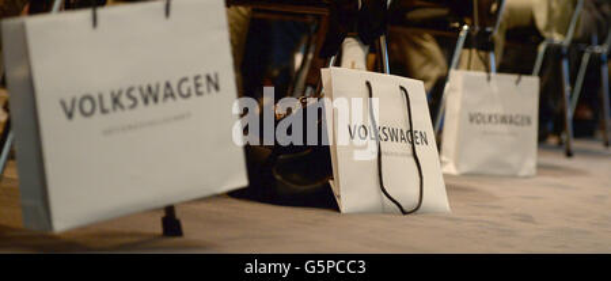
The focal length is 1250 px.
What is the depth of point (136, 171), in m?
2.39
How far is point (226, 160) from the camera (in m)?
2.48
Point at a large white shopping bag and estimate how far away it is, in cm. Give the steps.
Position in the image: (384, 140)
Edges: (350, 69), (409, 212)
Apparent size = √((409 − 350)² + (212 − 69)²) = 155 px
Actual size ≈ 36.6 cm
Depth = focal length × actual size / apparent size = 1250 × 36.6 / 155 = 295.2 cm
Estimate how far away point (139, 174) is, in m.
2.39
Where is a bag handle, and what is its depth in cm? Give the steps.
Position in the image: (413, 152)
Edges: (368, 80), (409, 213)
Apparent size = √((409 − 368)² + (213 − 80)²) = 139 px
Actual size ≈ 32.8 cm
Depth = focal length × actual size / apparent size = 1250 × 32.8 / 139 = 295.0 cm
